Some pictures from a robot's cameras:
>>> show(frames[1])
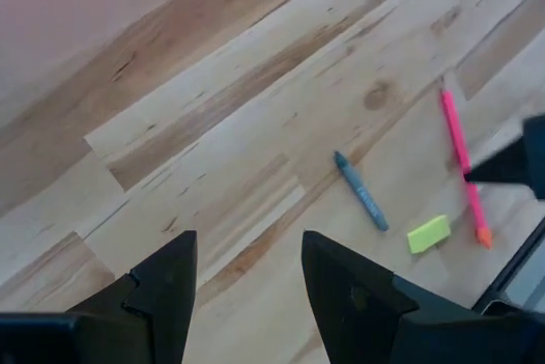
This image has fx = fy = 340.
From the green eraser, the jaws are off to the left as seen in the photo.
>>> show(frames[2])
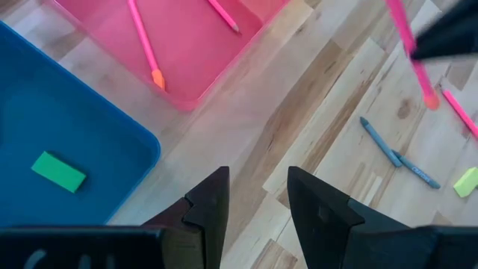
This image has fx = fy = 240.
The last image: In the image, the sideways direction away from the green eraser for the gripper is right.
